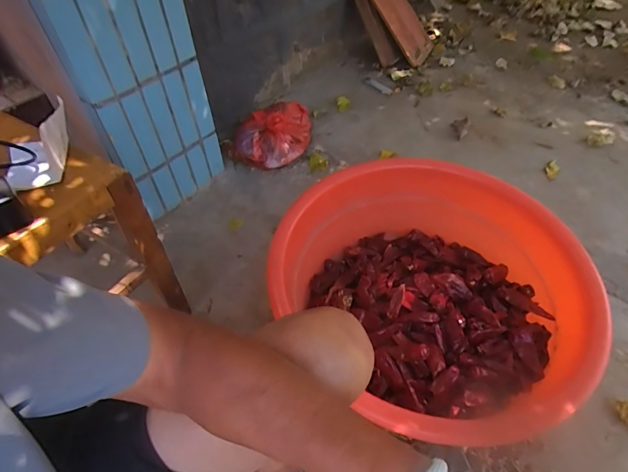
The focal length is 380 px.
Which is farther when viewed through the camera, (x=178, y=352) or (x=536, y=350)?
(x=536, y=350)

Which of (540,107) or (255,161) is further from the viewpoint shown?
(540,107)

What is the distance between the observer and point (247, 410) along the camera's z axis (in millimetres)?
270

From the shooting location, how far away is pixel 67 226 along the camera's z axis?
529 millimetres

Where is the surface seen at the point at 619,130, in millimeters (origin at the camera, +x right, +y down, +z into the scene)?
(951, -329, 1191)

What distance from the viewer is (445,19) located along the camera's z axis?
1.565 metres

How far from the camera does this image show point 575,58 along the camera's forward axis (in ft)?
4.640

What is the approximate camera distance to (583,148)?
1.140 meters

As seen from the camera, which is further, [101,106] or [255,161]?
[255,161]

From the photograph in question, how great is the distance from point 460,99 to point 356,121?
38.6 centimetres

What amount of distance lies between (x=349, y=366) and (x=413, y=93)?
3.950ft

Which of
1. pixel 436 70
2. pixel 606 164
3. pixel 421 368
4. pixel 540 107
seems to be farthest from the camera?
pixel 436 70

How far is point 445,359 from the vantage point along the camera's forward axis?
666 mm

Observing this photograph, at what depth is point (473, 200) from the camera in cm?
88.1

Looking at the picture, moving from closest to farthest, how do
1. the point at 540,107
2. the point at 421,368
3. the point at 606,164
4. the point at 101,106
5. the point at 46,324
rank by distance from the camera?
1. the point at 46,324
2. the point at 421,368
3. the point at 101,106
4. the point at 606,164
5. the point at 540,107

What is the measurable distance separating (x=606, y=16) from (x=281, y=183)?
5.180 ft

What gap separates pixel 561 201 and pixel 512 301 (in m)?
0.461

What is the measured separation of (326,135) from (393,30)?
469 millimetres

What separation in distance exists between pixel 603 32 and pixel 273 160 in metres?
1.424

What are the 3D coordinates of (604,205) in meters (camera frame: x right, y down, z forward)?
(0.763, -0.080, 1.004)

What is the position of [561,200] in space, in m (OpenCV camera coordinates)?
(0.671, -0.097, 1.037)

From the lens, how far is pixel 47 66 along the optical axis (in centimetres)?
89.4

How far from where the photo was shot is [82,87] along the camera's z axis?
84.6 cm
